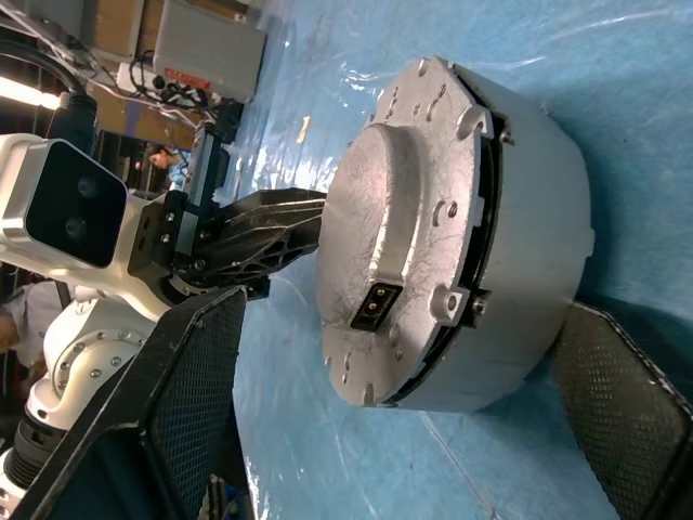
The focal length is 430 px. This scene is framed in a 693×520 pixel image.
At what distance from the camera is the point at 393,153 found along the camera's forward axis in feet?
0.31

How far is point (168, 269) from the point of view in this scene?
0.18m

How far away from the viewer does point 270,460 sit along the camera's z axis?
0.925ft

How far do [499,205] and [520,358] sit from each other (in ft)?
0.10

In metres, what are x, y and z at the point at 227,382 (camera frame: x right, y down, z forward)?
(-0.024, 0.026, 0.090)

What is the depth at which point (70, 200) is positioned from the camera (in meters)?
0.16

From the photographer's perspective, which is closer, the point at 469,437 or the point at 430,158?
the point at 430,158

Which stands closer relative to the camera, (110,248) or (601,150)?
(601,150)

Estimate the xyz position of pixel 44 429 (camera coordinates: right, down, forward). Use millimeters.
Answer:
(-165, 93, 235)

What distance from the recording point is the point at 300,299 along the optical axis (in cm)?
28.3

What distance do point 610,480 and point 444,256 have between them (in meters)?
0.05

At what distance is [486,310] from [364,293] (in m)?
0.03

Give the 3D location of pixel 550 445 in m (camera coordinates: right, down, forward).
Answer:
(0.047, 0.042, 0.096)

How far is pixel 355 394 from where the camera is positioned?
10.6 cm

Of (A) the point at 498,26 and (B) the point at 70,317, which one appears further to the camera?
(B) the point at 70,317

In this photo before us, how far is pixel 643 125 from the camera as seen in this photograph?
0.295ft

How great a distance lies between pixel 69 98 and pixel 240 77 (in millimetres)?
561

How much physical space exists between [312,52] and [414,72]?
310 mm

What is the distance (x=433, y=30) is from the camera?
0.603 feet

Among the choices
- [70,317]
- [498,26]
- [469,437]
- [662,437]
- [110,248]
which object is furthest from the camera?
[70,317]

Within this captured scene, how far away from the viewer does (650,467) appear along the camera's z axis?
62 millimetres

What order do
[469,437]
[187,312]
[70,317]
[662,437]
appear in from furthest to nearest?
1. [70,317]
2. [469,437]
3. [187,312]
4. [662,437]

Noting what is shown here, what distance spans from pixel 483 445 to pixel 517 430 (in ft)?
0.04
